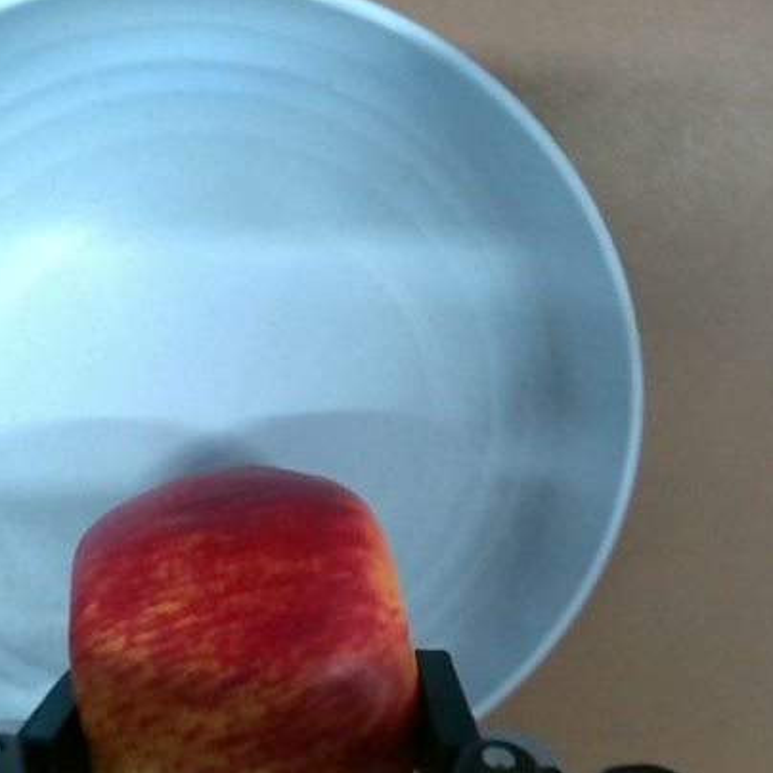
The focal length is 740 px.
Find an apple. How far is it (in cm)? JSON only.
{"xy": [243, 661], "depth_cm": 11.6}
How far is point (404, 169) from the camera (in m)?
0.159
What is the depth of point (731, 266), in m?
0.187
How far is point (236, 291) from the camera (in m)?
0.169
